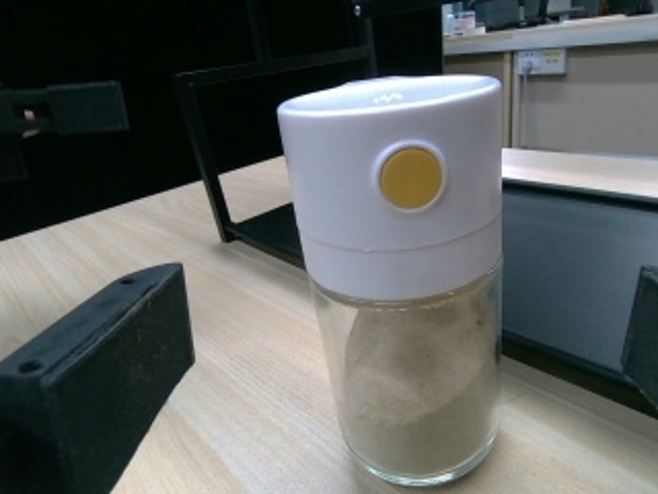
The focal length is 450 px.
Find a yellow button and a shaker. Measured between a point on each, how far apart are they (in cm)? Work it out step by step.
Yellow button: at (410, 175), depth ≈ 11.2 cm
Shaker: at (391, 138), depth ≈ 10.9 cm
Offset in the image plane ≈ 1.0 cm
Depth offset = 11.2 − 10.9 = 0.3 cm
Straight-line distance = √(offset in the image plane² + depth offset²) = √(1.0² + 0.3²) = 1.0 cm
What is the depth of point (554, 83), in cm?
145.9
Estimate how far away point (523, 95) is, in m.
1.55
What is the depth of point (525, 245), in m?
0.33
